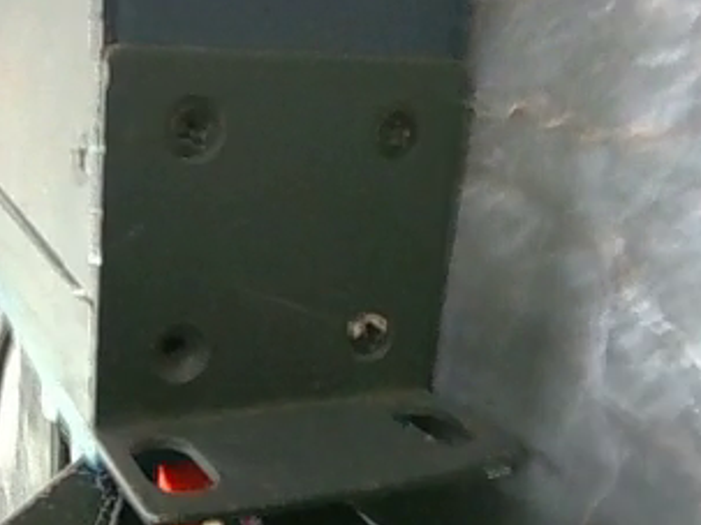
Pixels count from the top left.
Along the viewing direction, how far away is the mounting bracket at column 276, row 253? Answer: 9.9 cm
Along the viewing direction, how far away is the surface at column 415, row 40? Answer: 10.1 cm
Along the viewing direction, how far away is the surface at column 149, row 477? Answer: 9.1 cm
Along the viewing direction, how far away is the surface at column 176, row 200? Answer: 9.2 cm
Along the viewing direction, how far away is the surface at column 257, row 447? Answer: 9.6 cm
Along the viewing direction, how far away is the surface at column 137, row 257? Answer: 9.2 cm
